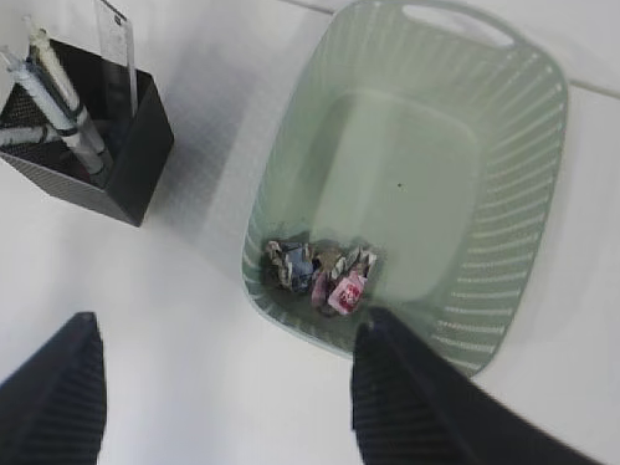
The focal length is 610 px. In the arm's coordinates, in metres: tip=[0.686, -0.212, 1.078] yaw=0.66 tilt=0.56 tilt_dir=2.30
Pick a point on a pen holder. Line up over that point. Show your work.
Pen holder: at (138, 142)
Spot straight below the gripper: (236, 292)
Offset right in the picture ≈ -0.056 m
Offset up in the picture ≈ 0.090 m
Picture right, in the arm's axes = (cos(yaw), sin(yaw)) = (cos(0.66), sin(0.66)) = (0.790, 0.613)
Picture up, in the arm's axes = (-sin(yaw), cos(yaw)) = (-0.613, 0.790)
Move = offset right × picture right + offset up × picture up = -0.056 × (0.790, 0.613) + 0.090 × (-0.613, 0.790) = (-0.099, 0.037) m
Target = tip + move = (0.686, -0.212) + (-0.099, 0.037) = (0.587, -0.175) m
Length of the move = √((-0.099)² + 0.037²) = 0.106 m
Lined up already (within 0.02 m)? 0.106 ≥ 0.02, so no
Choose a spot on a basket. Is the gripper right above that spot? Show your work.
Basket: at (418, 148)
Spot straight below the gripper: (236, 292)
Offset right in the picture ≈ 0.132 m
Offset up in the picture ≈ 0.101 m
Picture right, in the arm's axes = (cos(yaw), sin(yaw)) = (cos(0.66), sin(0.66)) = (0.790, 0.613)
Picture up, in the arm's axes = (-sin(yaw), cos(yaw)) = (-0.613, 0.790)
Move = offset right × picture right + offset up × picture up = 0.132 × (0.790, 0.613) + 0.101 × (-0.613, 0.790) = (0.042, 0.161) m
Target = tip + move = (0.686, -0.212) + (0.042, 0.161) = (0.728, -0.051) m
Length of the move = √(0.042² + 0.161²) = 0.166 m
Lined up (within 0.02 m)? 0.166 ≥ 0.02, so no
